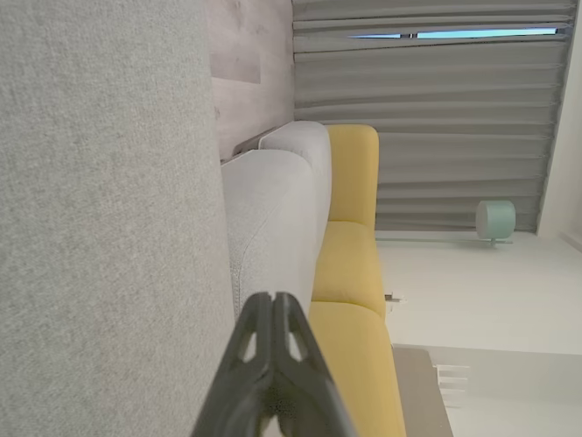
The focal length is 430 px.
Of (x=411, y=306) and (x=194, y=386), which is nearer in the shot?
(x=194, y=386)

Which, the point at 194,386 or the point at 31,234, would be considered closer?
the point at 31,234

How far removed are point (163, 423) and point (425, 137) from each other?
141.99 inches

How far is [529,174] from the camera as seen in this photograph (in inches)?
140.25

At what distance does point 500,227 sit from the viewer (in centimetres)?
313.1

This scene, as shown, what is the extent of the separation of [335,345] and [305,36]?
2.746 metres

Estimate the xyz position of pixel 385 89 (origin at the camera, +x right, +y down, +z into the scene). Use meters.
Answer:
(0.733, -0.997, 3.522)

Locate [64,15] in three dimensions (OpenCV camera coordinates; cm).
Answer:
(-8.6, -7.7, 16.6)

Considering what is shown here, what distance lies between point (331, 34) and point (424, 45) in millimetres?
706

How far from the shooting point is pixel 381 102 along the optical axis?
354.7cm

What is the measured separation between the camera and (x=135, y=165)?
21.3 cm

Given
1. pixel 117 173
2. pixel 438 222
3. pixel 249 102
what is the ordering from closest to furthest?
1. pixel 117 173
2. pixel 249 102
3. pixel 438 222

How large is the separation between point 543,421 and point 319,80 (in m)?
2.781

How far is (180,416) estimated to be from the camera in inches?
10.06

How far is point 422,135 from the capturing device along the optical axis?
3.572 metres

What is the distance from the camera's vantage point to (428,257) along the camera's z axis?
3.135 m

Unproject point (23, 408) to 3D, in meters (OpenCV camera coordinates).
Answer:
(-0.092, 0.064, 0.133)

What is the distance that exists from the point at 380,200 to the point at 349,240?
137.6 centimetres

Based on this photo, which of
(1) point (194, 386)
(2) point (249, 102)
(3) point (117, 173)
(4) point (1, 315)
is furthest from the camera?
(2) point (249, 102)

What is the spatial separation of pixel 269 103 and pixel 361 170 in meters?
0.717

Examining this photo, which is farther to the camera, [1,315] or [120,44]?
[120,44]

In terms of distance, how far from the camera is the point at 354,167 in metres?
2.807

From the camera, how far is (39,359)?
5.58 inches
